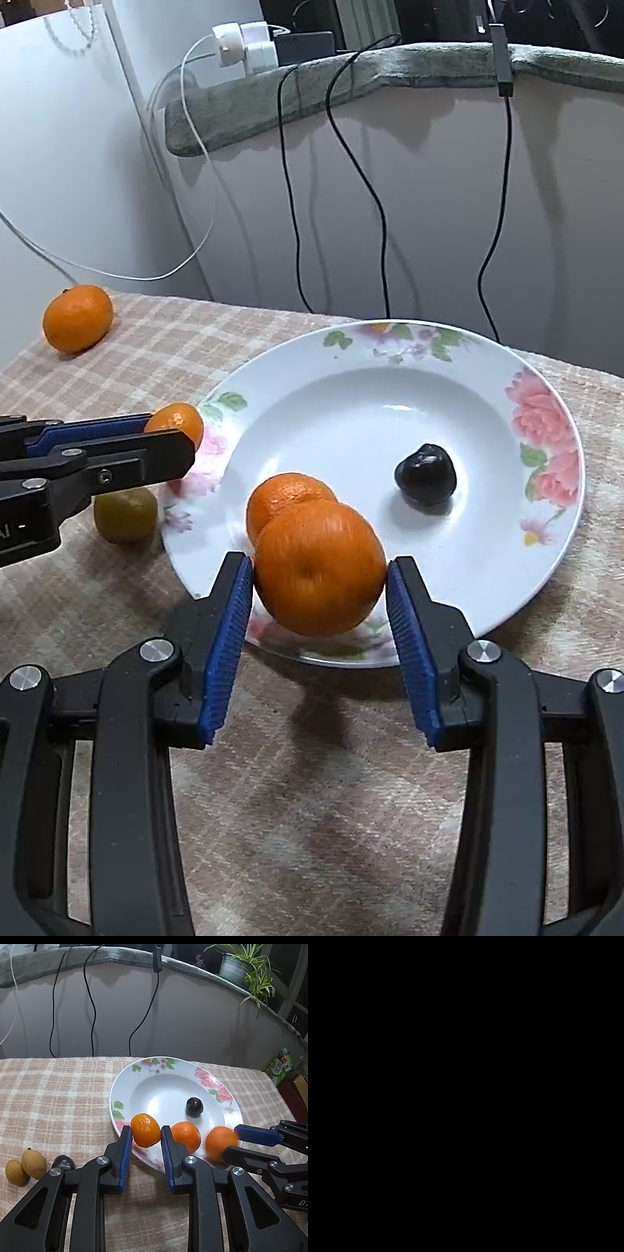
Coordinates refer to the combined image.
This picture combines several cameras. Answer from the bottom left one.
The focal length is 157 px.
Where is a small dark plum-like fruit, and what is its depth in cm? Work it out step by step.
Position in the image: (194, 1106)
Edge pixels: (194, 1097), (194, 1118)
Size in the image = 1118 - 1097 = 21 px
Physical size ≈ 2.9 cm
Distance from the camera = focal length × physical size / size in the image = 157 × 2.9 / 21 = 21.7 cm
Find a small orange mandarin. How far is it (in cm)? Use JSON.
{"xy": [145, 1129], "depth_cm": 11.5}
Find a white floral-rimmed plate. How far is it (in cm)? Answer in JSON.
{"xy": [124, 1084], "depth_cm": 19.0}
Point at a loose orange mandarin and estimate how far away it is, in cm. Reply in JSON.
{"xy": [186, 1136], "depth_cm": 14.9}
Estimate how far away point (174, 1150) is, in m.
0.088
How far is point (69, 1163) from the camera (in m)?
0.122
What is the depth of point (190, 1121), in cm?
20.3
